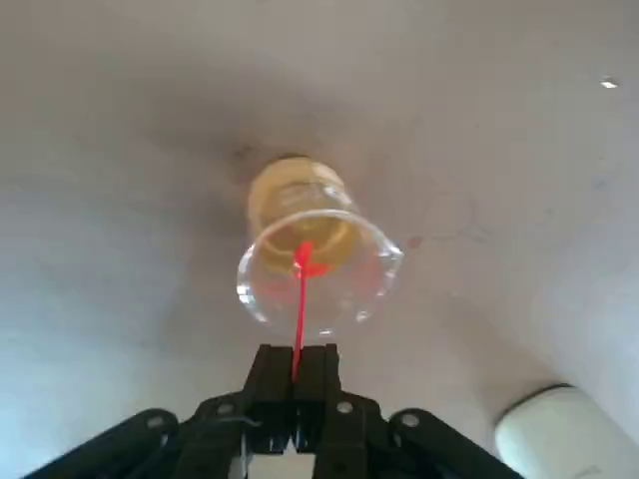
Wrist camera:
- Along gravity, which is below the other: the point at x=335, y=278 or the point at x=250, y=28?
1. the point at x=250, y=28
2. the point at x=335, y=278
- 1
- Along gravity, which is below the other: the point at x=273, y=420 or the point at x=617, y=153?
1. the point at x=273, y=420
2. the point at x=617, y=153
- 2
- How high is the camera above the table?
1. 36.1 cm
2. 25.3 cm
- 2
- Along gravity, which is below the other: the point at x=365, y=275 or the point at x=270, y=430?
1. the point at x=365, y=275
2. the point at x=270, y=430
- 1
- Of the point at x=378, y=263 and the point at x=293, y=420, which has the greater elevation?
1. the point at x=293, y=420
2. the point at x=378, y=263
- 1
